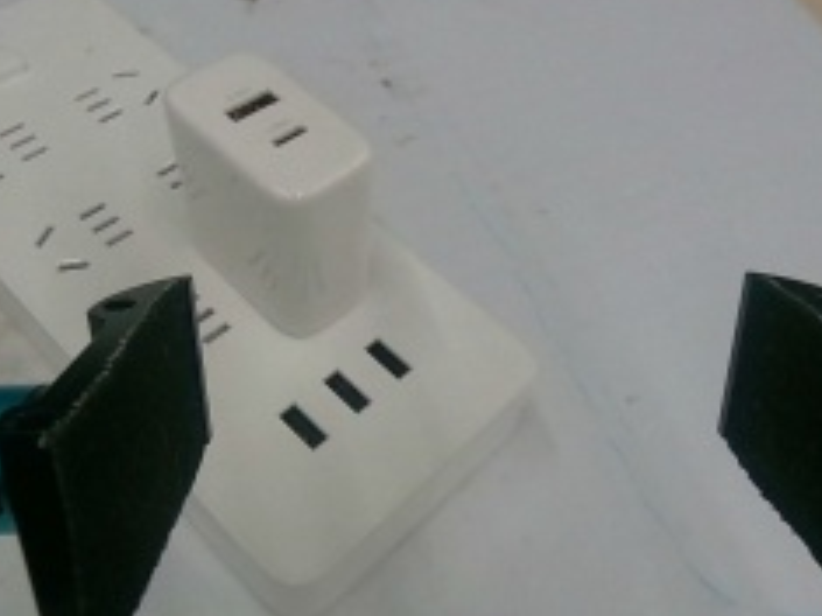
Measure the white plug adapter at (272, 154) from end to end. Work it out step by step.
Physical size ≈ 6.4 cm
Edge pixels: (250, 57), (313, 329)
Size in the image = √((313 - 250)² + (329 - 57)²) = 279 px
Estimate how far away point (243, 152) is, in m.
0.158
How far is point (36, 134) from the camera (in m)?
0.220
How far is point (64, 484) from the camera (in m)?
0.073
